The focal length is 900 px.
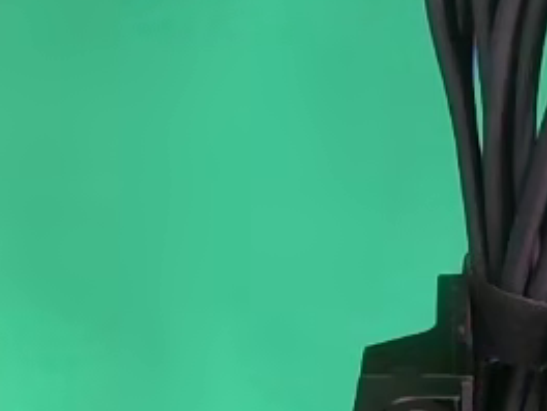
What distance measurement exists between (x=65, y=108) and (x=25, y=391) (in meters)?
0.110

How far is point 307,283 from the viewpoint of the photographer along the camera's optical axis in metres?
0.291

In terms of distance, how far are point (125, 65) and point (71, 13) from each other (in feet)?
0.080

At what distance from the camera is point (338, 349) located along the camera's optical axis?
290 millimetres

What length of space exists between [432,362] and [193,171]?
0.181 metres

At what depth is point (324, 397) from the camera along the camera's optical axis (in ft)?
0.973

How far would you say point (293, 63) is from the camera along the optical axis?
0.279 m

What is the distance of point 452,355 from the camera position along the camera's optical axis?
132mm

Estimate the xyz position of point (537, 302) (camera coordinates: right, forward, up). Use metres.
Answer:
(0.043, 0.141, -0.016)

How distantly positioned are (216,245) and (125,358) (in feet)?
0.194

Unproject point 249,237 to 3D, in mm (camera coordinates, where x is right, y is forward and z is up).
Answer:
(-6, 298, -11)

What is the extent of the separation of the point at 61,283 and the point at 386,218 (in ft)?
0.421

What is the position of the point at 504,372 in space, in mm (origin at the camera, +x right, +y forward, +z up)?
(39, 147, -28)

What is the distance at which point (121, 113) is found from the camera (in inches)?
12.30

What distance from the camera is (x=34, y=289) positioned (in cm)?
34.6

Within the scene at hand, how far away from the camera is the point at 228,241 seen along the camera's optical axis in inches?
11.91

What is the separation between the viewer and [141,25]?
30.2 cm
